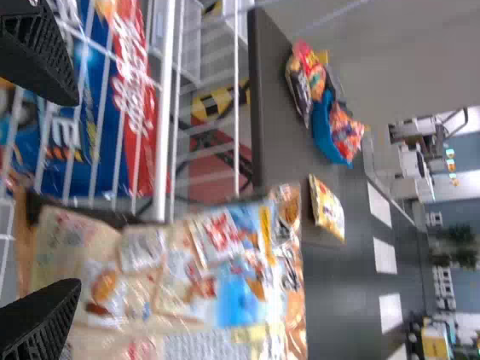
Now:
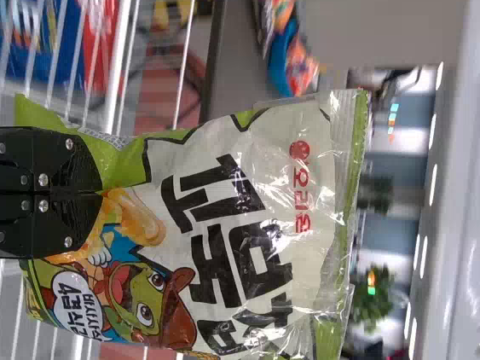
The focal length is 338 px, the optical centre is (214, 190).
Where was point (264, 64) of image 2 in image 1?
[309, 133]
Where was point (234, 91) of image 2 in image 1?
[283, 166]
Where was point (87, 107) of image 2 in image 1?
[134, 211]
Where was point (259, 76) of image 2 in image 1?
[305, 147]
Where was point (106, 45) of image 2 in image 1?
[149, 144]
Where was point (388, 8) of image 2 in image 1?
[425, 58]
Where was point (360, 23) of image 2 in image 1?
[398, 78]
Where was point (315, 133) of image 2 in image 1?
out of view
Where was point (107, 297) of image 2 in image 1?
out of view
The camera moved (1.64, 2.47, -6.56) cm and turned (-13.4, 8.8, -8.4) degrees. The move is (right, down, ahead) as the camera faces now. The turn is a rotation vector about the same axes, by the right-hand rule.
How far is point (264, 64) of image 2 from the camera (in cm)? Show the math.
Same point in image 1: (309, 133)
Lens distortion: small
Without the rotation = (309, 133) rotated by (13.4, -8.8, 8.4) degrees = (272, 62)
Shift in x = 272 − 264 = 8 px, too small to triangulate
Estimated depth ≈ 129.7 cm
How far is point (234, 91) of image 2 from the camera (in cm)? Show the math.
Same point in image 1: (283, 166)
Lens distortion: small
Without the rotation = (283, 166) rotated by (13.4, -8.8, 8.4) degrees = (241, 92)
Shift in x = 241 − 234 = 7 px, too small to triangulate
Estimated depth ≈ 110.8 cm
